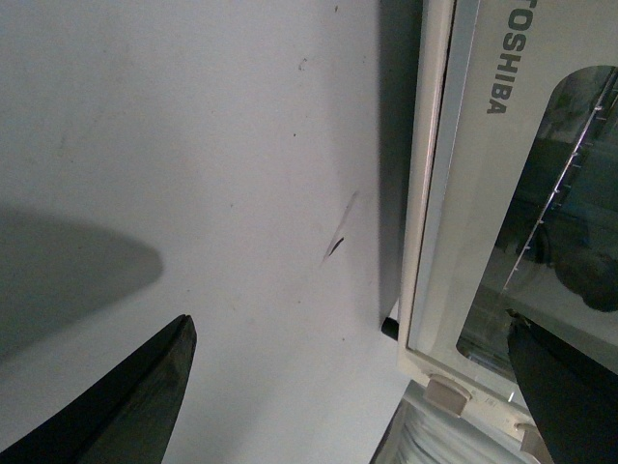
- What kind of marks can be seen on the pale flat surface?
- Small dark specks and scuffs
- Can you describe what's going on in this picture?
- A pale appliance with a dark, reflective window sits at the right, seen at a tilted angle beside a plain, light grey surface. Two dark gripper fingers reach in from the bottom of the view, and a soft shadow falls on the surface at the left.
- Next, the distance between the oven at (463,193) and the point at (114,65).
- About 141 mm.
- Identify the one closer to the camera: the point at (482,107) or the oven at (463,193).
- The point at (482,107).
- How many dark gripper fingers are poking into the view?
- Two dark gripper fingers are visible.
